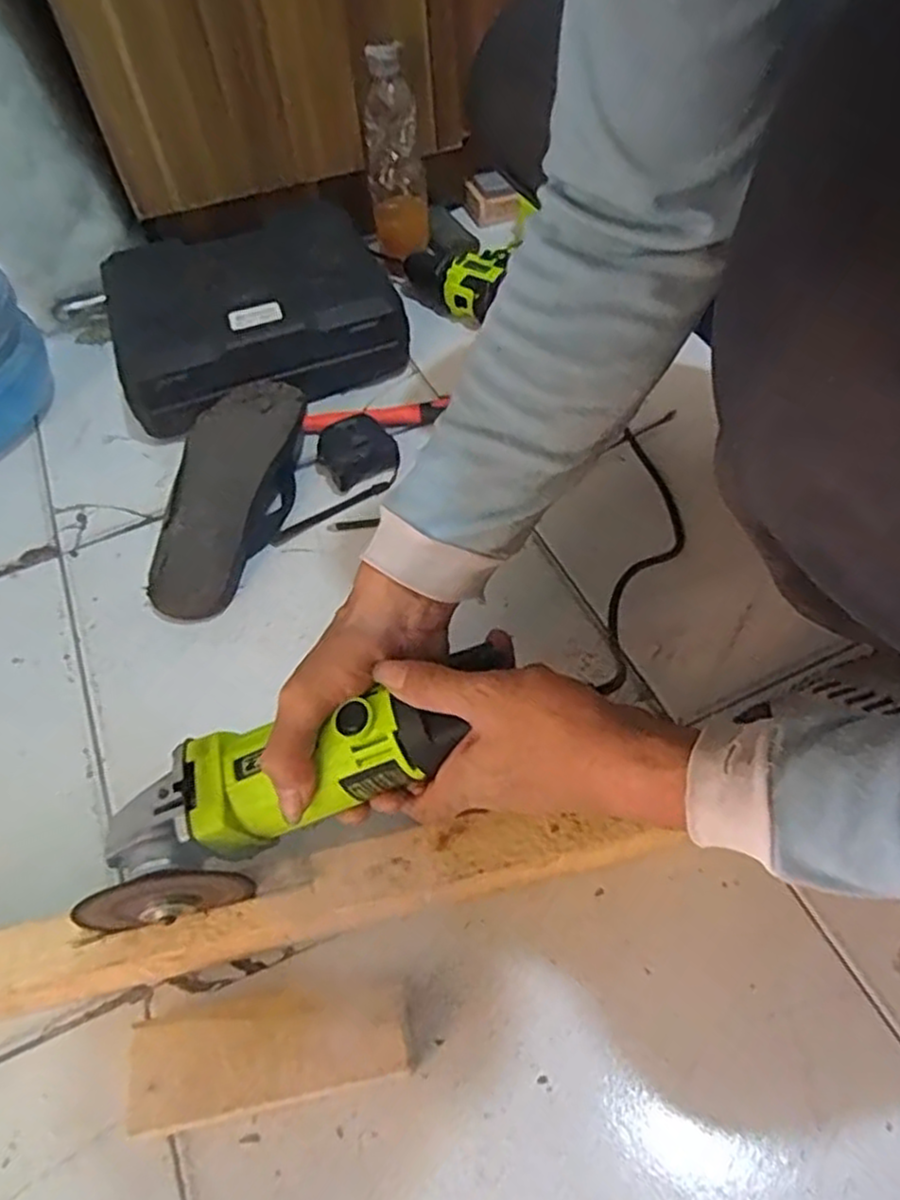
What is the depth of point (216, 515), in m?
0.657
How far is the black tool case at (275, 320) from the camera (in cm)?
81.7
